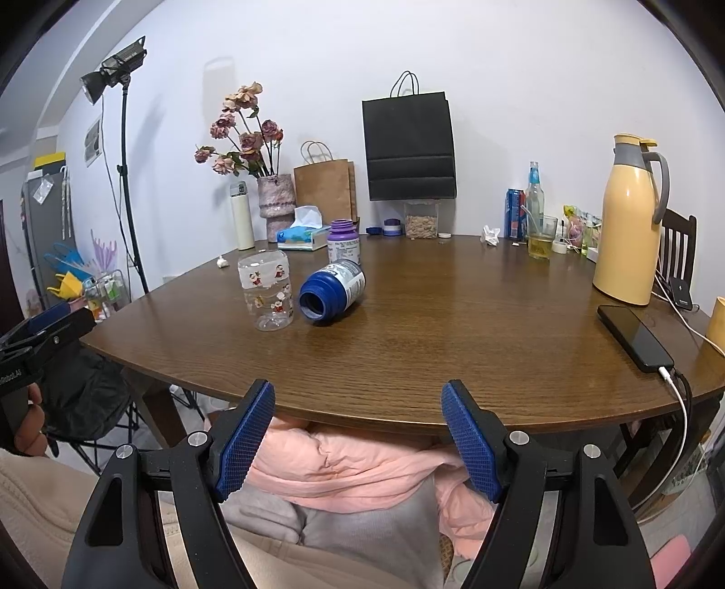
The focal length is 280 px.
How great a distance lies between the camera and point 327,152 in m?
0.85

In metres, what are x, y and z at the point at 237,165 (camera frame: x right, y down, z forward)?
(-0.418, -0.484, 0.804)

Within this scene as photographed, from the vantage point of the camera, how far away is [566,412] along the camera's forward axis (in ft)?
0.57

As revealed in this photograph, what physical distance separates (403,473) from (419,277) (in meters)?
0.35

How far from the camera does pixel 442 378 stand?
0.24 meters

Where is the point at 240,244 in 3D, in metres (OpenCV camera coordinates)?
(-0.408, -0.214, 0.885)

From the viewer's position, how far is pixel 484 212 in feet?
2.69

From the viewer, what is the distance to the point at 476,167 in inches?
29.92

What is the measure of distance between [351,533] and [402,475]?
3.37 inches

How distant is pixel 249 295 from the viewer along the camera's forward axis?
32.4 centimetres

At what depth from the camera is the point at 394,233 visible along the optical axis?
0.88 meters

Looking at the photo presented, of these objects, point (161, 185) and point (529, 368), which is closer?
point (529, 368)

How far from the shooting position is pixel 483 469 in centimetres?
6.6

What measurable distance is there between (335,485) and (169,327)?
349 mm

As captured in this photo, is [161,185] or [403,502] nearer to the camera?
[403,502]

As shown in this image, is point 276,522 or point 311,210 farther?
point 311,210

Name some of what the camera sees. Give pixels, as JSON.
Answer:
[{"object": "yellow thermos", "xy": [627, 226]}, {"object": "cable", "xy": [665, 374]}]

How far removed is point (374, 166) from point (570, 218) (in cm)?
65.6
